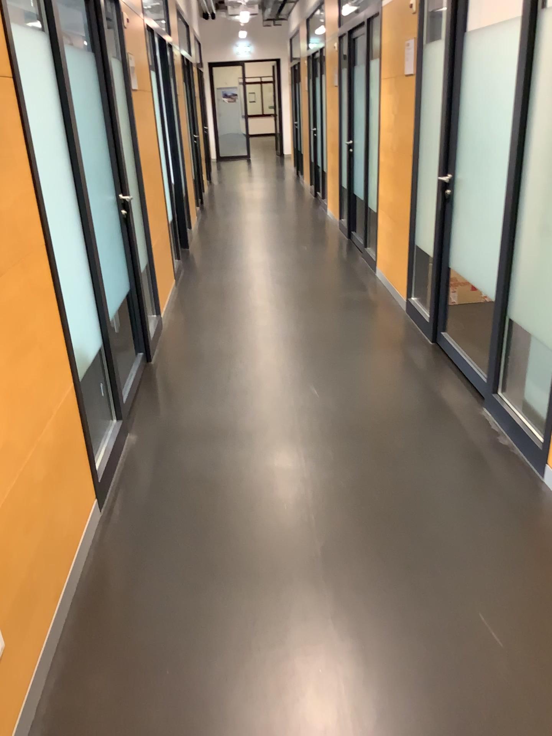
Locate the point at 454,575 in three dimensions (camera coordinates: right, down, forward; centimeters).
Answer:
(60, 71, 203)

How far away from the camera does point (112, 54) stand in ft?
10.7

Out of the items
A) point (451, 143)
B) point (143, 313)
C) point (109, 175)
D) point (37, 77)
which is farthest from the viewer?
point (143, 313)

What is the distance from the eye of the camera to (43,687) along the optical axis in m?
1.69

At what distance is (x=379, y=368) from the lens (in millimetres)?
3617

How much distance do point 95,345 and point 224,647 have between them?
1331 millimetres

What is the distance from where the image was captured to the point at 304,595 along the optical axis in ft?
6.47

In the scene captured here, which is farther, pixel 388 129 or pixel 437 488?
pixel 388 129

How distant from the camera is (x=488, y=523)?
2250 mm

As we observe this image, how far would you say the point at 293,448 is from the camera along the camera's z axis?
9.25 ft

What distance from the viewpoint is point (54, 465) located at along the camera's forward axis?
1.92 meters

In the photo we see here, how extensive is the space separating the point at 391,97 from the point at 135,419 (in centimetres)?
314

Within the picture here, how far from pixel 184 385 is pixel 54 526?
166 cm

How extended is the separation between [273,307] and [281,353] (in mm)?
912

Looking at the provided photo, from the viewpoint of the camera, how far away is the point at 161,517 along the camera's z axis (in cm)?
239

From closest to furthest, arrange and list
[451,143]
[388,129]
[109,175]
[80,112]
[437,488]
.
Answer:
1. [437,488]
2. [80,112]
3. [109,175]
4. [451,143]
5. [388,129]

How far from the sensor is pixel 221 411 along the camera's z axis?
319 cm

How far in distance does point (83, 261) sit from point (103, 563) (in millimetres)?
1159

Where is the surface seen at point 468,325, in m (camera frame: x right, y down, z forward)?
(1.23, -0.22, 3.86)

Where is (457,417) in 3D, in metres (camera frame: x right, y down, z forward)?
(0.90, 0.28, 3.03)

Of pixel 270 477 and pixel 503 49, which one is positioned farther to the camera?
pixel 503 49

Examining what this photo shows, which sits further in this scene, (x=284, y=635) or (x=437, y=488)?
(x=437, y=488)

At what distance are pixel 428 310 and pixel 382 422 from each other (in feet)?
4.41
